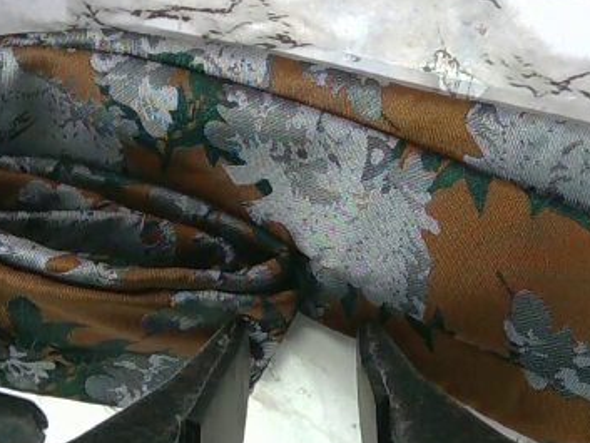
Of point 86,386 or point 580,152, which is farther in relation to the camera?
point 86,386

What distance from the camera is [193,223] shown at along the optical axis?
0.474ft

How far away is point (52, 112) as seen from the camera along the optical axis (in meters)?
0.144

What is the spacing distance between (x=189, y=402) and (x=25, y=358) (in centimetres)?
5.8

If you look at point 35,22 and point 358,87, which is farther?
point 35,22

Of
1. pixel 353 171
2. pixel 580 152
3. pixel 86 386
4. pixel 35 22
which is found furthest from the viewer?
pixel 35 22

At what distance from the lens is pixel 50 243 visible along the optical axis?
13.3 centimetres

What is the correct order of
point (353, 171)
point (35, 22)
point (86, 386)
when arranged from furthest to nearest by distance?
point (35, 22) > point (86, 386) > point (353, 171)

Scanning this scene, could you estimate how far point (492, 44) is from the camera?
11.4 cm

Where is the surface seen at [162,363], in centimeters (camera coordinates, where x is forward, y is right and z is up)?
(14.3, -2.9, -3.1)

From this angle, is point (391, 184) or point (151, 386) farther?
point (151, 386)

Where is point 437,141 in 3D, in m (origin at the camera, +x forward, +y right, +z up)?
(0.117, 0.026, 0.014)

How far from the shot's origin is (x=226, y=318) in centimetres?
13.6

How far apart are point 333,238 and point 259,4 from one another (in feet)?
0.164

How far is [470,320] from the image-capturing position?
11.9cm

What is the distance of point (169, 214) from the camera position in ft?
0.474

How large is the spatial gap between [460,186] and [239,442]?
63 millimetres

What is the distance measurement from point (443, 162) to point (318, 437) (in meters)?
0.089

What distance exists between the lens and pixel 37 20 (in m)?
0.173

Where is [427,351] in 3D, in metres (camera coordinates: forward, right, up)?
(0.130, 0.027, -0.026)

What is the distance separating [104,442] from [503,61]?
88 millimetres

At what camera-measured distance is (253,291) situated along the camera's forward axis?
0.138 m
